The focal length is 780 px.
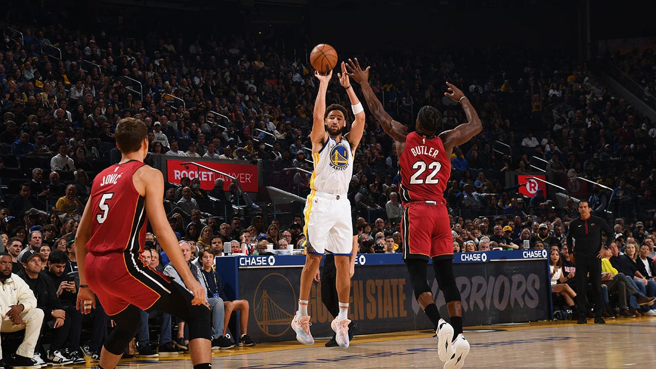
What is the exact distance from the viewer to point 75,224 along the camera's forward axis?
1210 cm

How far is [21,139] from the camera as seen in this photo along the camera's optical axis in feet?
51.8

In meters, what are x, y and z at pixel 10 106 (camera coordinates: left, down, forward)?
(6.99, -1.72, 17.16)

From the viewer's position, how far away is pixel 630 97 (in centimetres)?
2956

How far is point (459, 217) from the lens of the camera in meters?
18.0

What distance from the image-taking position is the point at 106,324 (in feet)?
32.0

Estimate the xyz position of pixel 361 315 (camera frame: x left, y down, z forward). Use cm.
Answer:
(-52, 205, 1225)

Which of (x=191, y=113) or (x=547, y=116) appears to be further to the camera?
(x=547, y=116)

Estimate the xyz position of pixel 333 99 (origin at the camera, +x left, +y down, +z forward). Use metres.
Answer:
(-0.18, -2.83, 26.03)

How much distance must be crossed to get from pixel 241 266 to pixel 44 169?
6.44 m

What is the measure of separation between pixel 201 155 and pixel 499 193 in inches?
332

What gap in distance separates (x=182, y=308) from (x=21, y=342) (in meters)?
4.85

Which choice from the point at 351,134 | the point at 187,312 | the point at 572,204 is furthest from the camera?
the point at 572,204

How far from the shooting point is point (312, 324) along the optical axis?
11.6 metres

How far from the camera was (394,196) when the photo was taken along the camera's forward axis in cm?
1817

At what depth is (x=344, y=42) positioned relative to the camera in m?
32.8

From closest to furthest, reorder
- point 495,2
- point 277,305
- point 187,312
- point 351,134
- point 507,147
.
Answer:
point 187,312
point 351,134
point 277,305
point 507,147
point 495,2

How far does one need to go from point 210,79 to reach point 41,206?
10762 mm

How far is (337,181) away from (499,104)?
21.9m

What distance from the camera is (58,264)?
9799 millimetres

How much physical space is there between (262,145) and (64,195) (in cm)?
693

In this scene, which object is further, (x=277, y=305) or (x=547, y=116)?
(x=547, y=116)

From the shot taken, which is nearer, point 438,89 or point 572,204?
point 572,204
